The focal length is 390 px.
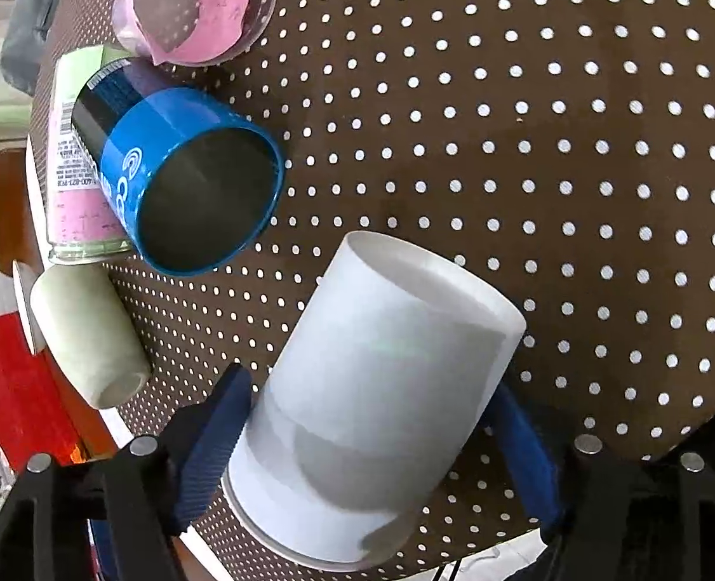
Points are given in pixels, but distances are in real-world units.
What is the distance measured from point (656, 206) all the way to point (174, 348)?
23.9 centimetres

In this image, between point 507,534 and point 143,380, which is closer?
point 507,534

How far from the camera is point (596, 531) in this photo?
48 millimetres

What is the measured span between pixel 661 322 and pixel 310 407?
0.093 metres

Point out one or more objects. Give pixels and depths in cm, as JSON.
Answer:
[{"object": "dotted tablecloth", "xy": [587, 96], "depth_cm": 7.8}, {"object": "white cup", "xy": [384, 394], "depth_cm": 8.4}]

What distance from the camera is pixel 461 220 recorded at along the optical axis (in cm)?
10.8

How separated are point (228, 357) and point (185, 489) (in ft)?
0.395

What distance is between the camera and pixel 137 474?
6.4cm

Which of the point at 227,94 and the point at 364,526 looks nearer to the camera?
the point at 364,526

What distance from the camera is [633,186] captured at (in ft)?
0.255

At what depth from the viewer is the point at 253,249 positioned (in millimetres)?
160

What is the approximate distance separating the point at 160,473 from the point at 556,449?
84mm

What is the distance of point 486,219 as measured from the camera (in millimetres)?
103

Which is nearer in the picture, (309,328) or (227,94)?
(309,328)

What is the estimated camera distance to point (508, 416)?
0.093 m

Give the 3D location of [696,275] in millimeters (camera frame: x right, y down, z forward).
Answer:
(86, -2, 72)

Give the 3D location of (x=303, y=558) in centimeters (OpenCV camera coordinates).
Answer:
(-1.6, 7.8, 9.4)

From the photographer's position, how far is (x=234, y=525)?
0.777 ft
